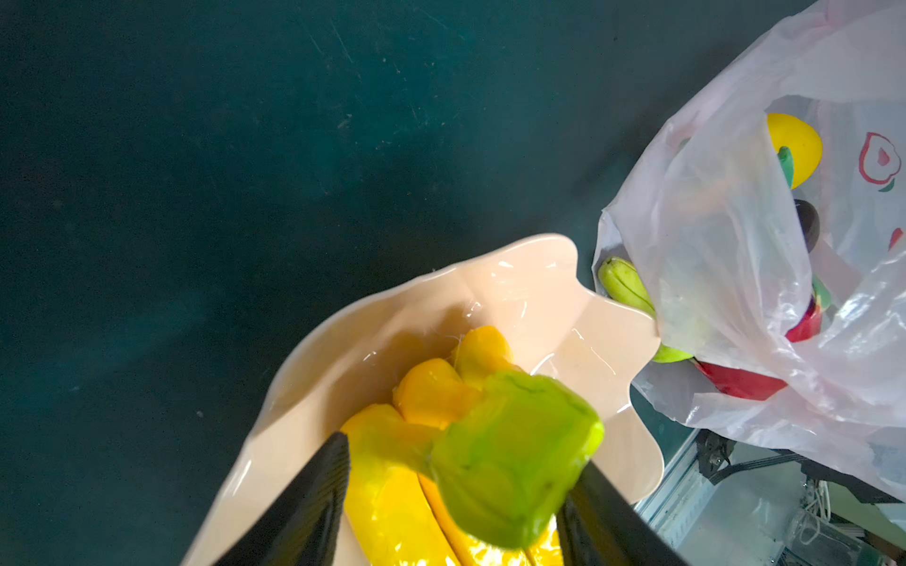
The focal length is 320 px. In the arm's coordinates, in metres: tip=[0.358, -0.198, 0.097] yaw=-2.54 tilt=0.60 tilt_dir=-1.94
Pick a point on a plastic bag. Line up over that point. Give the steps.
Plastic bag: pixel (700, 217)
Spot straight below the gripper: (449, 455)
Gap right in the image ≈ 0.141 m
Gap up in the image ≈ 0.068 m
Image right, in the arm's axes = (cos(yaw), sin(yaw)) = (cos(-2.54), sin(-2.54)) = (-0.824, -0.566)
Image up, in the arm's axes = (-sin(yaw), cos(yaw)) = (0.566, -0.824)
Move = gap right × image right + gap up × image up = 0.141 × (-0.824, -0.566) + 0.068 × (0.566, -0.824) = (-0.078, -0.136) m
Goal = tip + move = (0.358, -0.198) + (-0.078, -0.136) = (0.280, -0.334) m
Distance to move = √((-0.078)² + (-0.136)²) = 0.157 m
Already lined up (within 0.02 m)? 0.157 ≥ 0.02, so no
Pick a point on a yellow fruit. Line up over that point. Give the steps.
Yellow fruit: pixel (794, 134)
Spot straight below the gripper: (449, 455)
Gap right in the image ≈ 0.331 m
Gap up in the image ≈ 0.132 m
Image right, in the arm's axes = (cos(yaw), sin(yaw)) = (cos(-2.54), sin(-2.54)) = (-0.824, -0.566)
Image up, in the arm's axes = (-sin(yaw), cos(yaw)) = (0.566, -0.824)
Move = gap right × image right + gap up × image up = 0.331 × (-0.824, -0.566) + 0.132 × (0.566, -0.824) = (-0.198, -0.296) m
Goal = tip + move = (0.358, -0.198) + (-0.198, -0.296) = (0.160, -0.494) m
Distance to move = √((-0.198)² + (-0.296)²) = 0.356 m
Already lined up (within 0.02 m)? 0.356 ≥ 0.02, so no
